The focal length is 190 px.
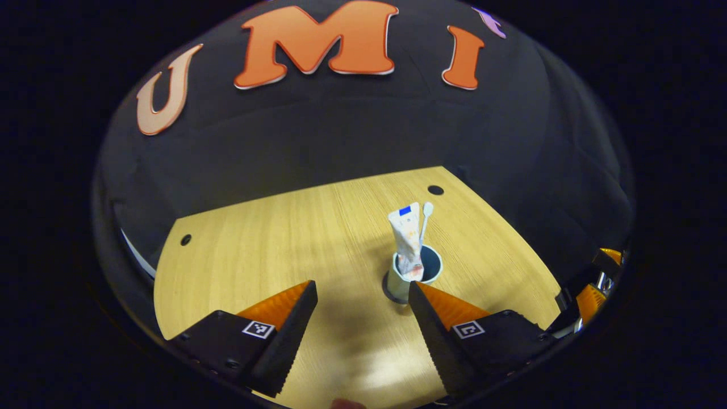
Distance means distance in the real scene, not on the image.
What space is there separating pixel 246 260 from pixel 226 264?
66 mm

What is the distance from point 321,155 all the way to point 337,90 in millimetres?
248

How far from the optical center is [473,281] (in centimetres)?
33.6

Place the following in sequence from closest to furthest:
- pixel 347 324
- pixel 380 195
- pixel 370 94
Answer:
pixel 347 324 < pixel 370 94 < pixel 380 195

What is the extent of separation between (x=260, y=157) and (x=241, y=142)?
0.090 meters

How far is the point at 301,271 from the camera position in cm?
38.0

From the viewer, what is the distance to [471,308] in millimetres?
84

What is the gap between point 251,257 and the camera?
39.8 centimetres

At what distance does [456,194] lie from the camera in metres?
0.609

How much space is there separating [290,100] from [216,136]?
259mm

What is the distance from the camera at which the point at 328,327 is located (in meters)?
0.274

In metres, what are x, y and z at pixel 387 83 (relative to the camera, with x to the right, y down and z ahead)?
(0.075, -0.424, 0.423)

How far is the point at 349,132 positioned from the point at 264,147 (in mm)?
273

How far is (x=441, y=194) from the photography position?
2.005ft

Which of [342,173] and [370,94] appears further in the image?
[342,173]

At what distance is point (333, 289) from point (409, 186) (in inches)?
19.05

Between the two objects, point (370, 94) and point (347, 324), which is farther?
point (370, 94)

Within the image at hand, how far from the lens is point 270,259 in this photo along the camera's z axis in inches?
15.67

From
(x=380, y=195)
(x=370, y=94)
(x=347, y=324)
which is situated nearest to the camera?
(x=347, y=324)

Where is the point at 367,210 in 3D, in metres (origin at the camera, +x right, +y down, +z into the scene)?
(0.017, 0.011, 0.553)

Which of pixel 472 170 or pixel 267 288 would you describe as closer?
pixel 267 288

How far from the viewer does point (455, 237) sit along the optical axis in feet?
1.480

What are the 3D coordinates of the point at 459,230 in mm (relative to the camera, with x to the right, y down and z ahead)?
(282, 76, 472)
